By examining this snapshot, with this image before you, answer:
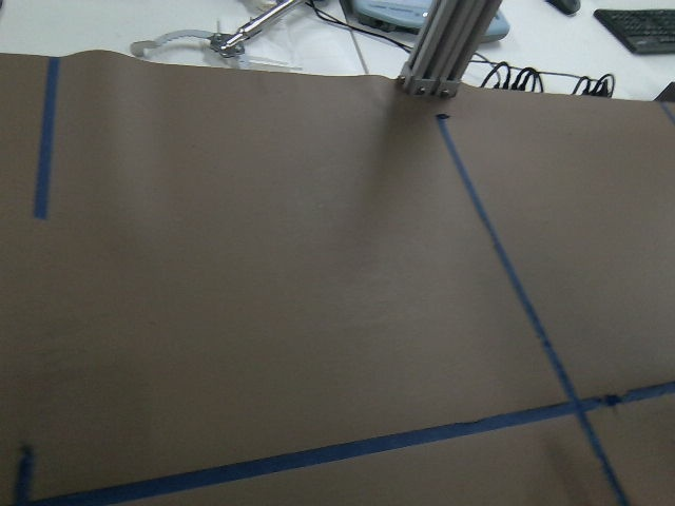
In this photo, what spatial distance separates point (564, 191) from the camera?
0.553 m

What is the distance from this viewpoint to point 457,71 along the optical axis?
0.557 m

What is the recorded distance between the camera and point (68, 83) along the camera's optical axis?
453 millimetres

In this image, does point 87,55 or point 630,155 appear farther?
point 630,155

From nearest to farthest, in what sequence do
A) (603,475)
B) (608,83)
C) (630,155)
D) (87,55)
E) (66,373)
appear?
(66,373)
(603,475)
(87,55)
(630,155)
(608,83)

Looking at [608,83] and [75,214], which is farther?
[608,83]

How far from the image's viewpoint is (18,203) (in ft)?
1.234

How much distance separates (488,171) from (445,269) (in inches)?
6.05

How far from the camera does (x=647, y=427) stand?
1.345ft

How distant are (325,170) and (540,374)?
266 millimetres

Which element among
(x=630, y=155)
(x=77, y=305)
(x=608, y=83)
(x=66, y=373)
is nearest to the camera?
(x=66, y=373)

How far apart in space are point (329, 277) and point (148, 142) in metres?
0.204

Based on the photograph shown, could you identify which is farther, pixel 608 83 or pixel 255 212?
pixel 608 83

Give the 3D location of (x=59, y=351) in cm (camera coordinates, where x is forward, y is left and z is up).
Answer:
(32.6, 18.5, -6.4)

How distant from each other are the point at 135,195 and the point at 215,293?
0.367 feet

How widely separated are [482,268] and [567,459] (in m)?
0.172

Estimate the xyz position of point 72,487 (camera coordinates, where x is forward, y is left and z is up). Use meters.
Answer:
(0.287, 0.156, -0.137)

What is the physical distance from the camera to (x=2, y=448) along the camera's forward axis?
289 mm

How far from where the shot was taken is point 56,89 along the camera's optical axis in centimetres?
44.6

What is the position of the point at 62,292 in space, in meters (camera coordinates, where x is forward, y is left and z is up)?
(0.348, 0.195, -0.026)

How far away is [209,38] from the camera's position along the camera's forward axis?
68.1cm

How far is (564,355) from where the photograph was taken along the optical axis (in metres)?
0.429

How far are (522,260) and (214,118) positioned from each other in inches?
12.98
